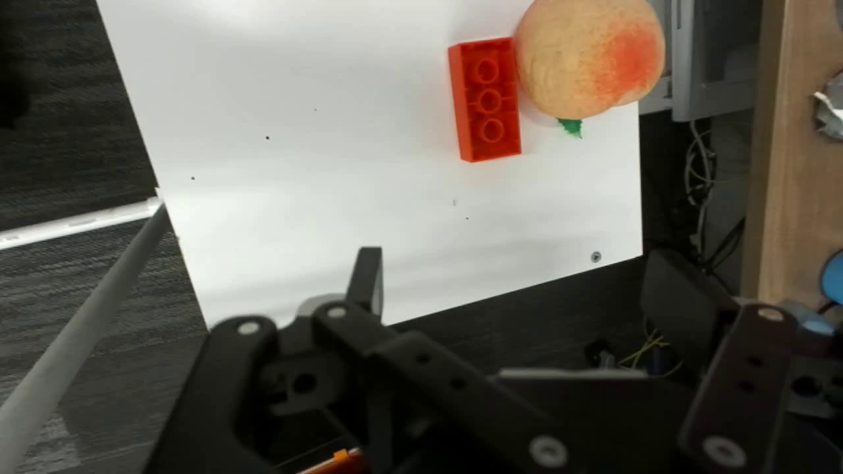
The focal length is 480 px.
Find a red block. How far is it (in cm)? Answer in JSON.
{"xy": [489, 99], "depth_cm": 27.7}
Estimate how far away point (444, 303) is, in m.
0.32
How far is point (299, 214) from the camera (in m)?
0.28
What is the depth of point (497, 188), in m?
0.31
